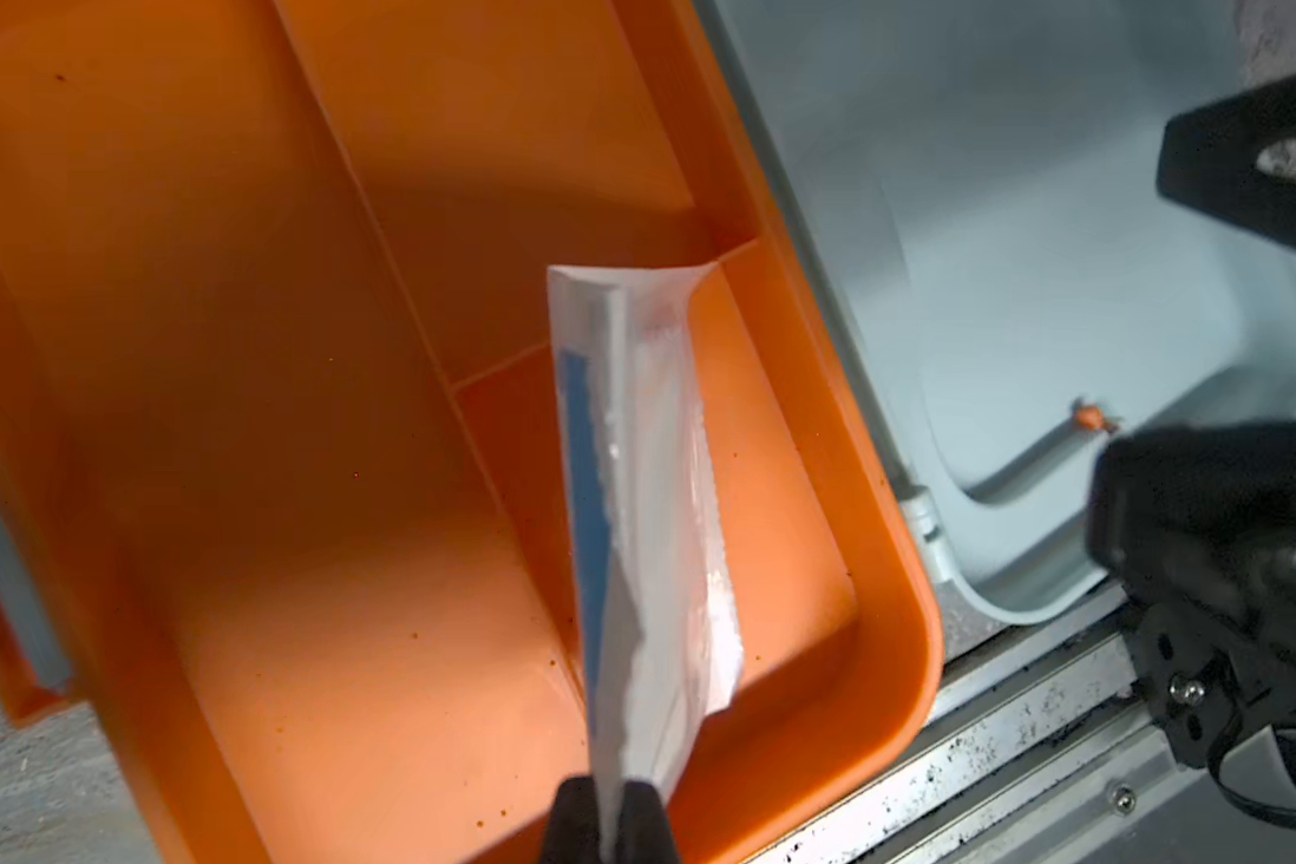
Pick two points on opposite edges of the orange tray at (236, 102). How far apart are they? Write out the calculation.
Actual span ≈ 15.8 cm
Edges: (26, 563), (777, 215)
Apparent span = √((777 - 26)² + (563 - 215)²) = 828 px
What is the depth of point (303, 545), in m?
0.17
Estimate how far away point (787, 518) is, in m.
0.20
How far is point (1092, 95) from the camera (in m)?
0.24
